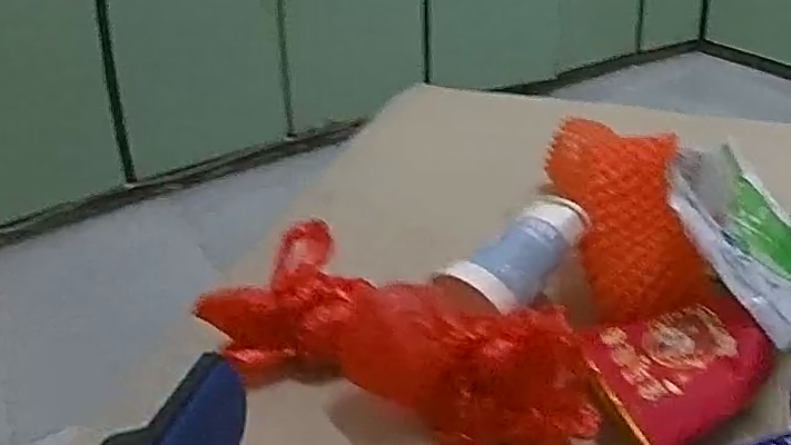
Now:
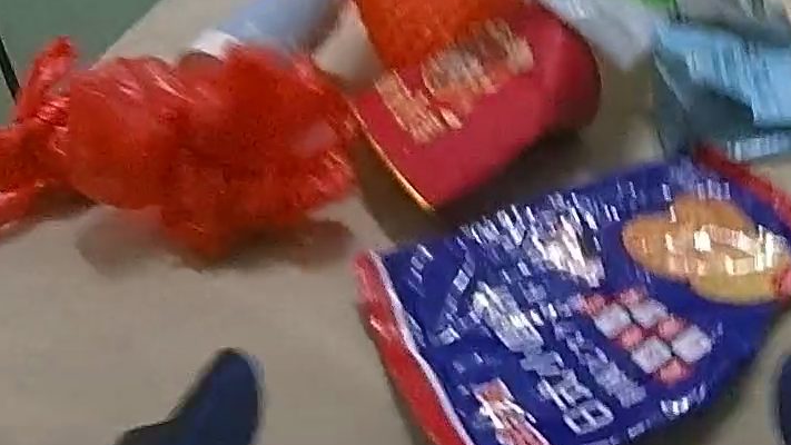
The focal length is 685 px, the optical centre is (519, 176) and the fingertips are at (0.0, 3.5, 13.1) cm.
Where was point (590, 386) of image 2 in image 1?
out of view
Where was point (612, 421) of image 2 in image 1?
out of view
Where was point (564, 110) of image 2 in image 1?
[749, 389]
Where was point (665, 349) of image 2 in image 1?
out of view
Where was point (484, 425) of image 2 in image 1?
out of view
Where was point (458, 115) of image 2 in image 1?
[677, 384]
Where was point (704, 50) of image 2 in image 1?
out of view
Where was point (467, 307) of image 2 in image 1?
out of view
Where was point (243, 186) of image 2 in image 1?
[512, 416]
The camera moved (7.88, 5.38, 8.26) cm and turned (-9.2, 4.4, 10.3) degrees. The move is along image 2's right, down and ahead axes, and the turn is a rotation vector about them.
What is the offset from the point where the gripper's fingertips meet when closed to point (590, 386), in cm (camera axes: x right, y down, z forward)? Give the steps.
In image 1: out of view, so can't triangulate
Depth ≈ 15.3 cm
Right of the camera ≈ 1.6 cm
Down from the camera ≈ 4.9 cm
From the fingertips = (right, down, depth) - fingertips = (1.6, 4.9, 15.3) - (0.0, 3.5, 13.1) = (1.6, 1.4, 2.2) cm
Would closing now pinch that exact spot? no
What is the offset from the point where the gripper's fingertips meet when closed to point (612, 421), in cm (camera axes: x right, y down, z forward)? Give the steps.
In image 1: out of view, so can't triangulate
Depth ≈ 14.2 cm
Right of the camera ≈ 2.0 cm
Down from the camera ≈ 5.4 cm
From the fingertips = (right, down, depth) - fingertips = (2.0, 5.4, 14.2) - (0.0, 3.5, 13.1) = (2.0, 1.9, 1.1) cm
Would closing now pinch that exact spot? no
